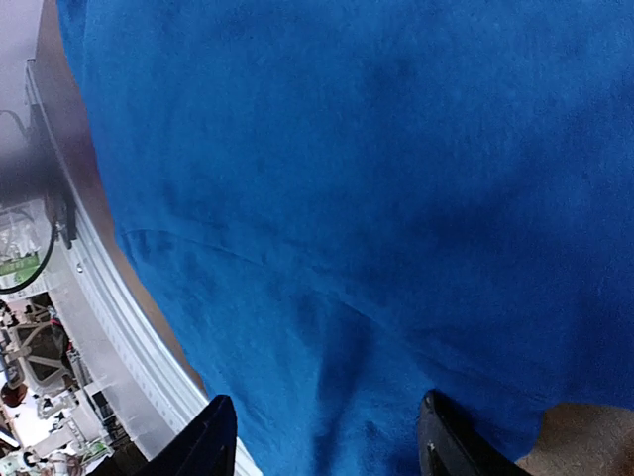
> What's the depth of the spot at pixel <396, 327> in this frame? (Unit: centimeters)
~8.8 cm.
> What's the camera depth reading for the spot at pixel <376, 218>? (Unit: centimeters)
~8.3 cm.
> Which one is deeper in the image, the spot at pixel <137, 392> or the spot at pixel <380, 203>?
The spot at pixel <137, 392>.
